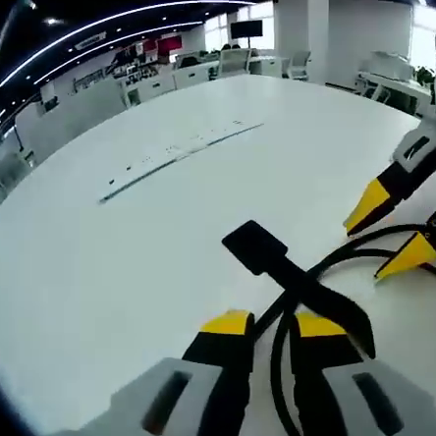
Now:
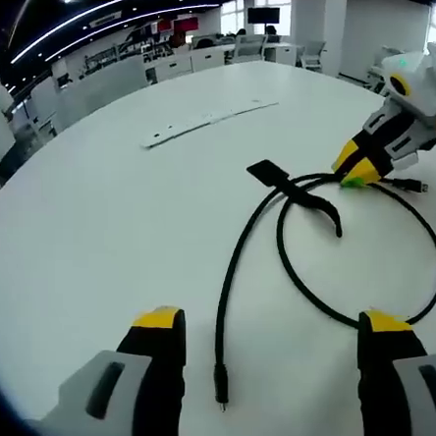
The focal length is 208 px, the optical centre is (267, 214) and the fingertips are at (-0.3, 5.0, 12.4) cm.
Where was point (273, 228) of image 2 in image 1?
[266, 357]
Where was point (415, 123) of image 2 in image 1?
out of view
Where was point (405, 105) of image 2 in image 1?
out of view
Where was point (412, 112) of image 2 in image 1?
out of view
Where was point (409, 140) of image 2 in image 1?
out of view
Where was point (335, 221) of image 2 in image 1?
[365, 336]
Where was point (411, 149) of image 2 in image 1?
out of view
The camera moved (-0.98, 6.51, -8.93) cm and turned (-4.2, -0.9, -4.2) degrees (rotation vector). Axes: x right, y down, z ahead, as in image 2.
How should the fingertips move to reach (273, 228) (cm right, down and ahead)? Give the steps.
Match in image 1: (266, 357)
Lens distortion: too large to triangulate
Estimated depth ≈ 20.1 cm
Right of the camera = (x - centre x) * depth / focal length = (273 - 267) * 20.1 / 208 = 0.6 cm
Down from the camera = (y - centre y) * depth / focal length = (228 - 214) * 20.1 / 208 = 1.4 cm
Offset = (right, down, depth) - fingertips = (0.6, 1.4, 20.1) - (-0.3, 5.0, 12.4) = (0.9, -3.6, 7.7) cm
Between the fingers? no
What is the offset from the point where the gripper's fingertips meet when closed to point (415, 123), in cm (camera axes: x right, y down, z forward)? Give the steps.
Match in image 1: out of view, so can't triangulate
Estimated depth ≈ 16.7 cm
Right of the camera ≈ 16.2 cm
Down from the camera ≈ -9.9 cm
Offset = (right, down, depth) - fingertips = (16.2, -9.9, 16.7) - (-0.3, 5.0, 12.4) = (16.5, -14.9, 4.3) cm
Between the fingers? no
